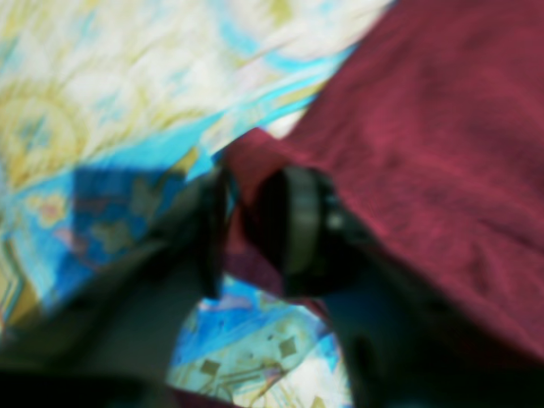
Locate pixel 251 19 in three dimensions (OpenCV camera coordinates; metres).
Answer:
(-0.008, -0.074, 0.124)

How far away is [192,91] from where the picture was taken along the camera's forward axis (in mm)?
122

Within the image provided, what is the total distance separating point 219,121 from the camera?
0.408 ft

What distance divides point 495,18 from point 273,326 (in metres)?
0.164

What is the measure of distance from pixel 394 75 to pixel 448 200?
0.058 m

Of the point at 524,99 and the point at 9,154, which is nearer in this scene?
the point at 9,154

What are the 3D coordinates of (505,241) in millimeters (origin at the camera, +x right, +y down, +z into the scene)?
(105, 17, 140)

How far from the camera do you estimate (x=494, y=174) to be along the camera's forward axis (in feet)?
0.451

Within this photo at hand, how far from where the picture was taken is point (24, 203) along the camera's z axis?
115 mm

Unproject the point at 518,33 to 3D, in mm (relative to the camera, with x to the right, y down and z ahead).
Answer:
(108, -75, 136)

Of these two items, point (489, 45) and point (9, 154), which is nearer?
point (9, 154)

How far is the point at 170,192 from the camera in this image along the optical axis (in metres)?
0.122

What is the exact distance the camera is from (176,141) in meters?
0.122

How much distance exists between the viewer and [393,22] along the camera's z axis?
0.132 meters

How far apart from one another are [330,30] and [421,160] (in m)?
0.066

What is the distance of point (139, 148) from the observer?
4.73 inches

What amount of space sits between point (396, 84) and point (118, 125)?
113 mm

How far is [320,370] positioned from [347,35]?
5.72 inches

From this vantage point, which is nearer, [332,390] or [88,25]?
[88,25]

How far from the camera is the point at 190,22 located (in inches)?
4.74

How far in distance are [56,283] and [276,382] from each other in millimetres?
99
